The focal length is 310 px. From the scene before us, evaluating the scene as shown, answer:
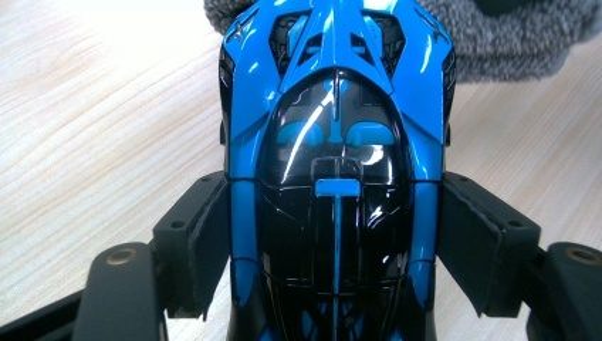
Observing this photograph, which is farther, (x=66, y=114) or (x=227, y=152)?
(x=66, y=114)

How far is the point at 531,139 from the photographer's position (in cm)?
21.0

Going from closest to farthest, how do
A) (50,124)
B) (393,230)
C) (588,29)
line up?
(393,230) → (588,29) → (50,124)

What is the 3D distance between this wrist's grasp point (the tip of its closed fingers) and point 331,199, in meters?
0.041

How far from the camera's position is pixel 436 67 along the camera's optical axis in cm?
8.0

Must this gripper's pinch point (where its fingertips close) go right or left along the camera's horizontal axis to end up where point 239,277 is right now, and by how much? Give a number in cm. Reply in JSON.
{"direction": "left", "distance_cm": 2.6}

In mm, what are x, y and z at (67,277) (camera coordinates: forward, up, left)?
(161, -56, 123)

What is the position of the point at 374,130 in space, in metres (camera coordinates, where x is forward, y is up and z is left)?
(0.079, 0.010, -0.019)

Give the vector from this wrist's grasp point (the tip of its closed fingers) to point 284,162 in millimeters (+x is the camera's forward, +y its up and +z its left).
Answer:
(-35, 9, 14)

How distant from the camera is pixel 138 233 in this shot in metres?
0.172

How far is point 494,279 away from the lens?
6.2 centimetres

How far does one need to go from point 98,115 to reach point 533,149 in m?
0.290

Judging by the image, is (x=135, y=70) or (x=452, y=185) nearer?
(x=452, y=185)

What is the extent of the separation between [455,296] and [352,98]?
0.142 m

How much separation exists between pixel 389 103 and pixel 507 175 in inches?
6.42

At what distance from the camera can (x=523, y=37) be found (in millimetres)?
109

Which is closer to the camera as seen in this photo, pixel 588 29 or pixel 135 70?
pixel 588 29

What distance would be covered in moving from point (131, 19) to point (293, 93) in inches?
8.67

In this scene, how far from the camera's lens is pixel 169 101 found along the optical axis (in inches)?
8.13

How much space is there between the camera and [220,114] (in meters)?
0.204

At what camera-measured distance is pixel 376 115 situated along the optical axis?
0.080m

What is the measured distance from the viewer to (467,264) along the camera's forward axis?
0.072m

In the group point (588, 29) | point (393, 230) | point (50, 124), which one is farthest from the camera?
point (50, 124)

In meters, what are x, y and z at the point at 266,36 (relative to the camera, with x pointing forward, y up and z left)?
(0.083, 0.036, 0.009)

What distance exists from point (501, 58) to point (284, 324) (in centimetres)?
12.1

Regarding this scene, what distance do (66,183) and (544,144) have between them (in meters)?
0.308

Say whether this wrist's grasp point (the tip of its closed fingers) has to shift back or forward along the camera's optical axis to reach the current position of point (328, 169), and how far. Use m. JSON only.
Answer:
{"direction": "back", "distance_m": 0.038}
